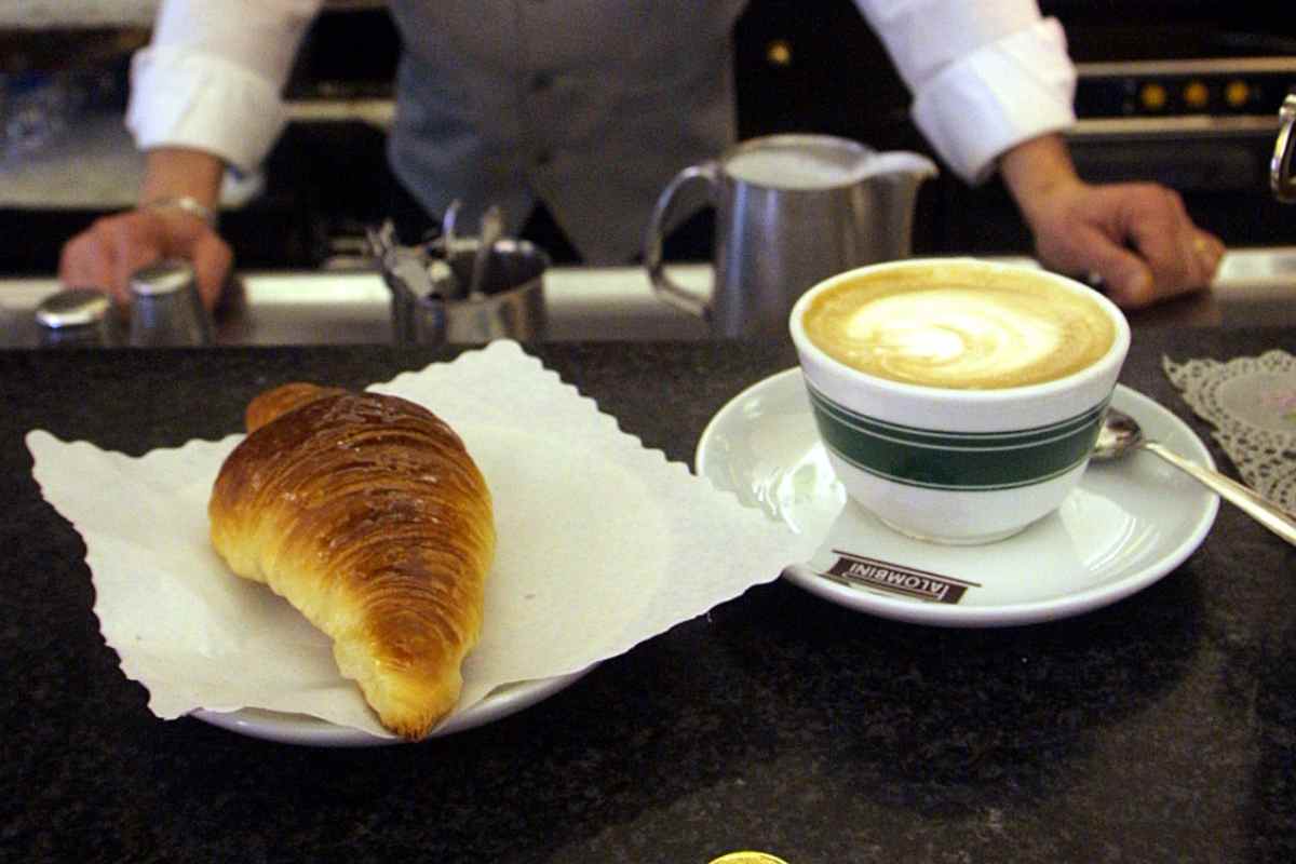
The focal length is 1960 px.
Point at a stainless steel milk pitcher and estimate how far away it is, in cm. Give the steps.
Location: (790, 223)
Edges: (652, 283), (929, 161)
Size in the image = √((929 - 652)² + (283 - 161)²) = 303 px
Real size ≈ 12.5 cm
Distance from the camera = focal length · real size / size in the image = 1960 · 12.5 / 303 = 80.9 cm
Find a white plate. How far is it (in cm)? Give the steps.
Location: (963, 579)
Edges: (699, 474), (1192, 548)
Size in the image = √((1192 - 699)² + (548 - 474)²) = 499 px
Real size ≈ 15.5 cm
Distance from the camera = focal length · real size / size in the image = 1960 · 15.5 / 499 = 60.9 cm
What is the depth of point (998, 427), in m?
0.57
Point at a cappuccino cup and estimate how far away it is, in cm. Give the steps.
Location: (958, 390)
Edges: (802, 375), (1106, 406)
Size in the image = √((1106 - 802)² + (406 - 375)²) = 306 px
Real size ≈ 9.2 cm
Distance from the camera = focal length · real size / size in the image = 1960 · 9.2 / 306 = 58.9 cm
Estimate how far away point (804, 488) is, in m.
0.64
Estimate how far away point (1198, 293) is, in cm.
87.6
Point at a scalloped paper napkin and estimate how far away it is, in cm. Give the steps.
Location: (545, 569)
Edges: (92, 576), (811, 543)
Size in the image = √((811 - 92)² + (576 - 543)²) = 720 px
Real size ≈ 21.4 cm
Distance from the camera = focal length · real size / size in the image = 1960 · 21.4 / 720 = 58.3 cm
